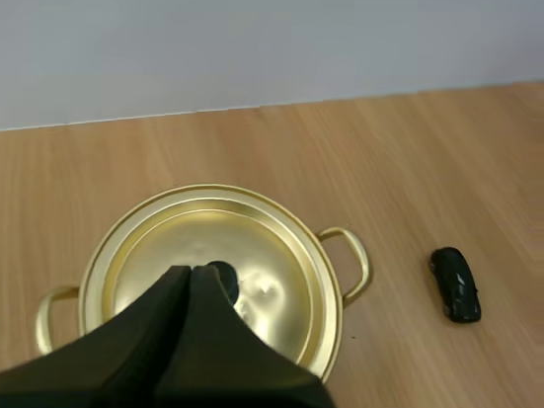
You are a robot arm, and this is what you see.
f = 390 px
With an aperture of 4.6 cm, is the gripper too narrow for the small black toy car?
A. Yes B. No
B
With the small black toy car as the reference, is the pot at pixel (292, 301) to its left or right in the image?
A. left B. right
A
